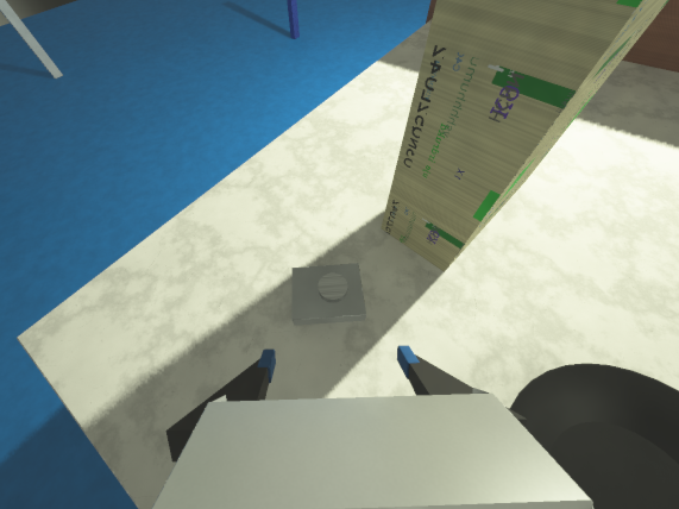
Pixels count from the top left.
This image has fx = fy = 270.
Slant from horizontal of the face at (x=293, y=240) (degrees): 0 deg
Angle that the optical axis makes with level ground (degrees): 56 deg
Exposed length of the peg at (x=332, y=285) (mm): 8 millimeters
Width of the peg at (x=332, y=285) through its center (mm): 29 millimeters
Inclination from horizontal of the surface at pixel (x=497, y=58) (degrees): 90 deg
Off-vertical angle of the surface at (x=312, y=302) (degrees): 90 deg
